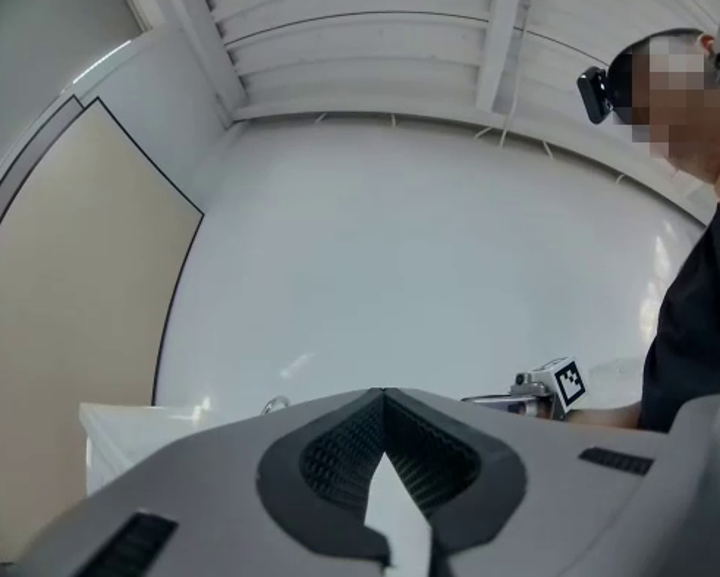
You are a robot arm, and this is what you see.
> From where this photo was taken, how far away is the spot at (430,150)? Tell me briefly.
The depth at the spot at (430,150) is 120.2 cm.
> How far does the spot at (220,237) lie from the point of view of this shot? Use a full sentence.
The range from the camera to the spot at (220,237) is 115.6 cm.
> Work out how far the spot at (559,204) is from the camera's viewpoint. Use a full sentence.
The distance from the camera to the spot at (559,204) is 93.1 cm.
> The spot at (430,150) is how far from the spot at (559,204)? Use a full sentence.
The segment joining the spot at (559,204) and the spot at (430,150) has a length of 86.1 cm.
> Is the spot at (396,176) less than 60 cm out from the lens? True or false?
false
